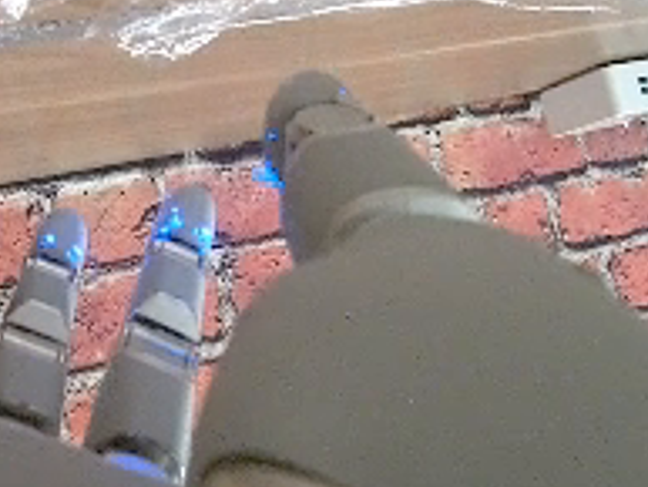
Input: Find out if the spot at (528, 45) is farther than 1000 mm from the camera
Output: No
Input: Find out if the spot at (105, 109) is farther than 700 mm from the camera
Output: No
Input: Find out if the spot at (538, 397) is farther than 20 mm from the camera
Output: Yes
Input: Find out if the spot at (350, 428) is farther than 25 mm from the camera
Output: Yes
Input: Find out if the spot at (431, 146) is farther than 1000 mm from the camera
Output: No
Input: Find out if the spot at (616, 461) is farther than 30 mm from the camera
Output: Yes
